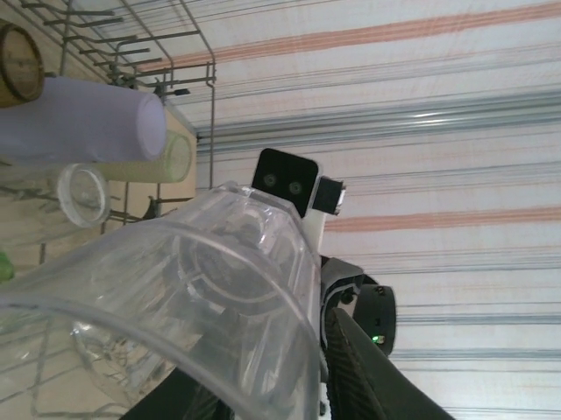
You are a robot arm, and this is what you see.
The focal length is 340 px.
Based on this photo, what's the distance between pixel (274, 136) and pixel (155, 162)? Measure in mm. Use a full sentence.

Pixel (274, 136) and pixel (155, 162) sit about 545mm from each other.

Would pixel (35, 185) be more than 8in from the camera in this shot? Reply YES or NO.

YES

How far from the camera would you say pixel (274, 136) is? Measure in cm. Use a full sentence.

Measured from the camera, pixel (274, 136) is 89.1cm away.

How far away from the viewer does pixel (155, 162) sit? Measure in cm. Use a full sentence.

Relative to the camera, pixel (155, 162) sits at a depth of 38.0cm.

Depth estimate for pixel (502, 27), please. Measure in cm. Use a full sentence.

Pixel (502, 27) lies at roughly 56.6cm from the camera.

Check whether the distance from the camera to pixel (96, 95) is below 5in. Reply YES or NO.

NO

